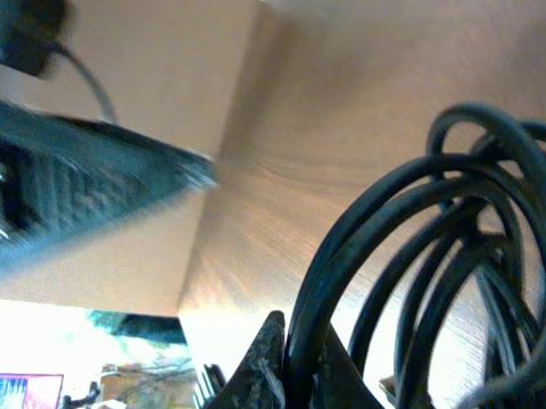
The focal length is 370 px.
(1) Find the depth of the spot at pixel (84, 278). Measure in cm. Digits only.
Solution: 88.6
(2) Compute the depth of the spot at pixel (94, 17) in camera coordinates. Measure in cm. Digits only.
Solution: 79.6
(3) How much farther from the viewer is the spot at pixel (249, 175) than the spot at pixel (476, 359) (cm)? Digits only.
Solution: 46.5
